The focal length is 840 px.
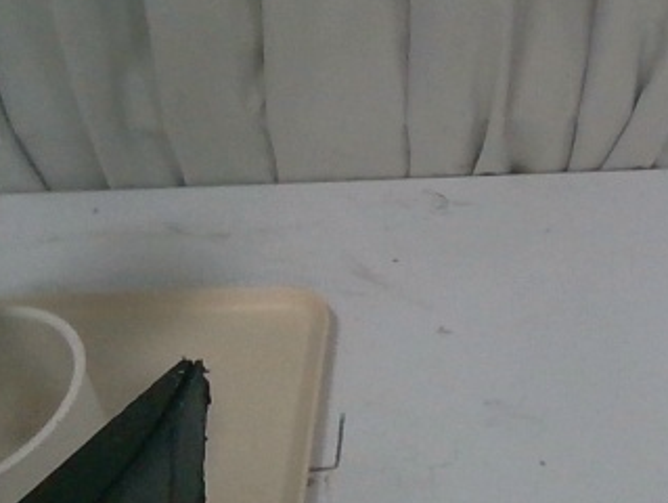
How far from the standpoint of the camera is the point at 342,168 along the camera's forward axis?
639mm

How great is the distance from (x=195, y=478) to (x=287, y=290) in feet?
1.395

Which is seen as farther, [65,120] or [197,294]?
[65,120]

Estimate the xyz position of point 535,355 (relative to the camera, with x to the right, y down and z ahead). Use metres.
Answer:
(0.116, 0.059, 0.475)

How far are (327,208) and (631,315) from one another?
23.6 cm

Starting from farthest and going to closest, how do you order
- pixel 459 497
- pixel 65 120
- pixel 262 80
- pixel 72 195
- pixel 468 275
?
1. pixel 72 195
2. pixel 65 120
3. pixel 262 80
4. pixel 468 275
5. pixel 459 497

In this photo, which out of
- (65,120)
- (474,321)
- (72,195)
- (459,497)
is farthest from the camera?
(72,195)

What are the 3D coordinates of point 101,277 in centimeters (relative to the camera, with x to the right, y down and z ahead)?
(-15.1, 1.6, 57.8)

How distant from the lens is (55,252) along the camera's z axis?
0.609 metres

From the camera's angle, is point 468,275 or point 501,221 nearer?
point 468,275

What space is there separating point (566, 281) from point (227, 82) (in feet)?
0.870

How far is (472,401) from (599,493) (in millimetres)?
85

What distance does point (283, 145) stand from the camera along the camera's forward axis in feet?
2.032

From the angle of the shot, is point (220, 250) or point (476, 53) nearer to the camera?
point (476, 53)

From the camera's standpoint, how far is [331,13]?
54.1 cm

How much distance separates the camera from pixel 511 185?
0.625 meters

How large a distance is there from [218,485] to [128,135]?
0.296m

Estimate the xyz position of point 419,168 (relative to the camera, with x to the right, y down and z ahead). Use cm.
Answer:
(6.6, -6.4, 63.8)

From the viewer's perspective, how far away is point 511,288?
1.728 ft

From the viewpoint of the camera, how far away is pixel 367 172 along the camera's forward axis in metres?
0.641

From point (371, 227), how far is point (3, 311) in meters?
0.282

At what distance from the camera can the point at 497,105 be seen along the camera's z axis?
0.579 metres

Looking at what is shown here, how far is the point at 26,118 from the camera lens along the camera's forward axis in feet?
2.041
